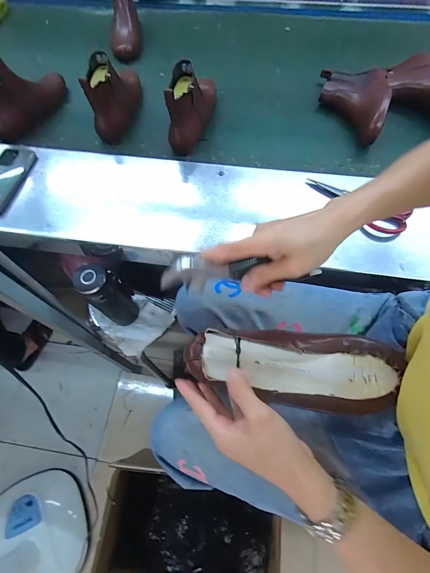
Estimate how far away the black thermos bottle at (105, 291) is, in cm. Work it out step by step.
Edge pixels: (80, 267), (133, 322)
Actual size ≈ 18.2 cm
Size in the image = √((133 - 80)² + (322 - 267)²) = 76 px
Focal length ≈ 280 px
Distance from the camera = focal length × actual size / size in the image = 280 × 18.2 / 76 = 67.1 cm
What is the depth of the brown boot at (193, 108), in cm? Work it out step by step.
Edge pixels: (181, 59), (191, 152)
Actual size ≈ 21.7 cm
Size in the image = √((191 - 181)² + (152 - 59)²) = 94 px
Distance from the camera = focal length × actual size / size in the image = 280 × 21.7 / 94 = 64.6 cm
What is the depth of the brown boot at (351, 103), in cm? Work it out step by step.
Edge pixels: (363, 72), (363, 147)
Actual size ≈ 18.6 cm
Size in the image = 147 - 72 = 75 px
Distance from the camera = focal length × actual size / size in the image = 280 × 18.6 / 75 = 69.4 cm
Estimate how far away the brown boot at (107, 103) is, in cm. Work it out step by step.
Edge pixels: (94, 51), (123, 136)
Actual size ≈ 21.4 cm
Size in the image = √((123 - 94)² + (136 - 51)²) = 90 px
Distance from the camera = focal length × actual size / size in the image = 280 × 21.4 / 90 = 66.6 cm
